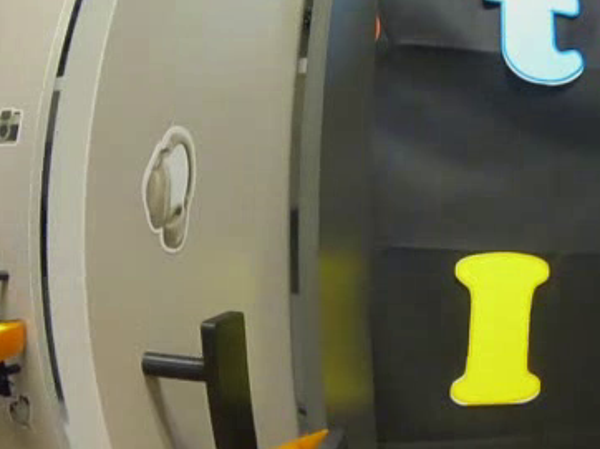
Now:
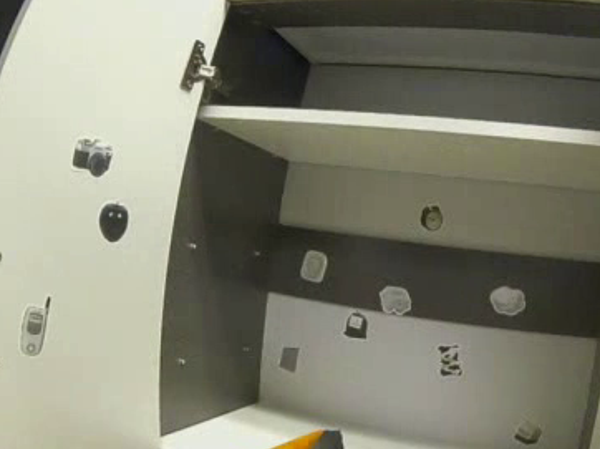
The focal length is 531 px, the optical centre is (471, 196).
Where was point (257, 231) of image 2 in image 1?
hidden
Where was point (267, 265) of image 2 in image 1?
hidden
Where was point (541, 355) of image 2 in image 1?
hidden
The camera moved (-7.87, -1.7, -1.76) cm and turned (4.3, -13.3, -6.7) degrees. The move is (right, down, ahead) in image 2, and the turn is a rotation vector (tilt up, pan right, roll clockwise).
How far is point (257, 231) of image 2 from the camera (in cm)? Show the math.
Same point in image 1: hidden, so can't triangulate
Depth by eye ≈ 30.1 cm
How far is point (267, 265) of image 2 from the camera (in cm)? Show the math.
Same point in image 1: hidden, so can't triangulate
Depth by eye ≈ 31.8 cm
